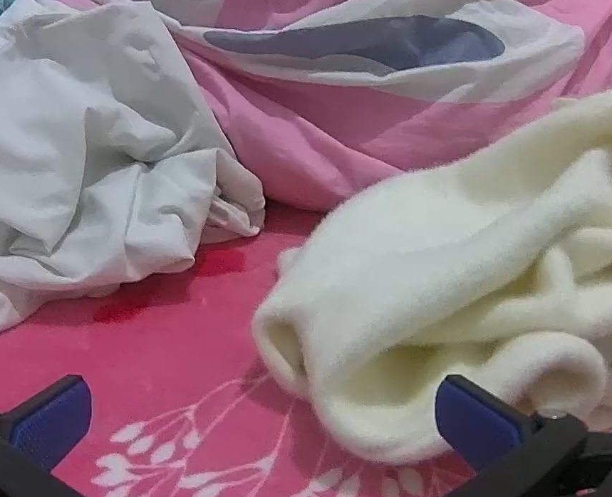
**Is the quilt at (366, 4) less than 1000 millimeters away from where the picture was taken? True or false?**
true

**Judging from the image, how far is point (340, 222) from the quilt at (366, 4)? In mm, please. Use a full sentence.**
The straight-line distance between point (340, 222) and the quilt at (366, 4) is 230 millimeters.

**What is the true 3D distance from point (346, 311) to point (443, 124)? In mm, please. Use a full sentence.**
The 3D distance between point (346, 311) and point (443, 124) comes to 247 millimeters.

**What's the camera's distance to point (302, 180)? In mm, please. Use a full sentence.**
Relative to the camera, point (302, 180) sits at a depth of 452 millimeters.

